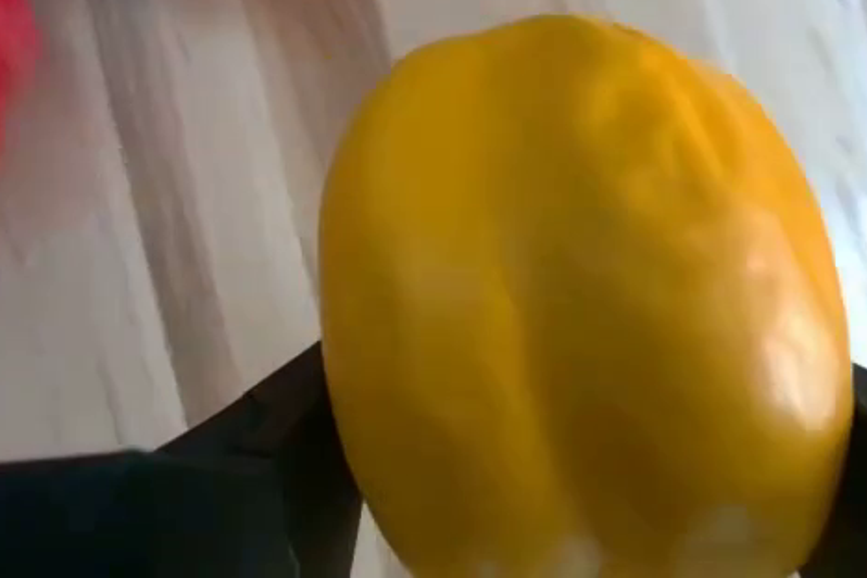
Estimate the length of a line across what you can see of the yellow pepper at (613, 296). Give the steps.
Real size: about 6.5 cm
Endpoints: (319, 296), (841, 296)
Size in pixels = 841 - 319 = 522 px
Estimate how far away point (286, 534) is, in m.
0.057
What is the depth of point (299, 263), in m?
0.196
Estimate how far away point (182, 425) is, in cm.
18.0
